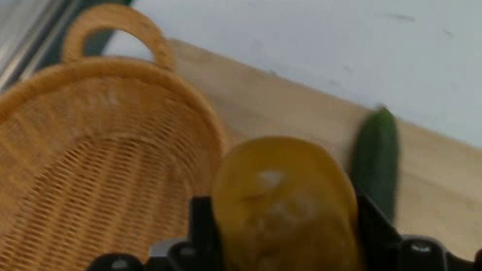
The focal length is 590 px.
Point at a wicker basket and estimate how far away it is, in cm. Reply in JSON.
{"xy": [85, 165], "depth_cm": 56.2}
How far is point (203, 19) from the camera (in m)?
0.64
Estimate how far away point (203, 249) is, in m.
0.14
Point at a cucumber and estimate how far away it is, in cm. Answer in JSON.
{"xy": [375, 160], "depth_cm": 45.7}
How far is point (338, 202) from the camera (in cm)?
16.0
